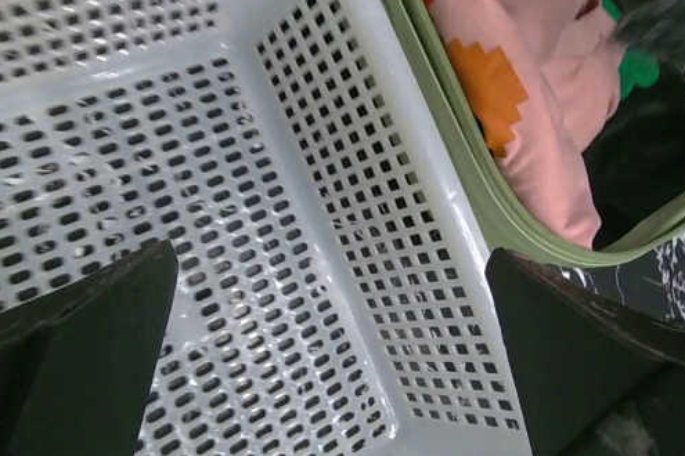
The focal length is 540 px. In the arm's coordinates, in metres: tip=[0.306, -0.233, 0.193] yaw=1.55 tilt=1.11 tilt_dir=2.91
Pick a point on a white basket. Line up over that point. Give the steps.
White basket: at (161, 57)
Going straight down, the gripper lands at: (216, 280)
Error right in the picture ≈ -0.041 m
Error up in the picture ≈ 0.126 m
Picture right, in the arm's axes = (cos(yaw), sin(yaw)) = (cos(1.55), sin(1.55)) = (0.021, 1.000)
Picture up, in the arm's axes = (-sin(yaw), cos(yaw)) = (-1.000, 0.021)
Move = error right × picture right + error up × picture up = -0.041 × (0.021, 1.000) + 0.126 × (-1.000, 0.021) = (-0.127, -0.038) m
New position = tip + move = (0.306, -0.233) + (-0.127, -0.038) = (0.179, -0.271) m
Distance to move = √((-0.127)² + (-0.038)²) = 0.133 m
Lined up before the move (within 0.02 m)? 0.133 ≥ 0.02, so no
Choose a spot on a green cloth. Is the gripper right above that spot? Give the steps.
Green cloth: at (640, 68)
Going straight down, the gripper lands at: (216, 280)
Error right in the picture ≈ 0.289 m
Error up in the picture ≈ 0.159 m
Picture right, in the arm's axes = (cos(yaw), sin(yaw)) = (cos(1.55), sin(1.55)) = (0.021, 1.000)
Picture up, in the arm's axes = (-sin(yaw), cos(yaw)) = (-1.000, 0.021)
Move = error right × picture right + error up × picture up = 0.289 × (0.021, 1.000) + 0.159 × (-1.000, 0.021) = (-0.153, 0.292) m
New position = tip + move = (0.306, -0.233) + (-0.153, 0.292) = (0.153, 0.059) m
Distance to move = √((-0.153)² + 0.292²) = 0.330 m
Lined up (within 0.02 m)? 0.330 ≥ 0.02, so no
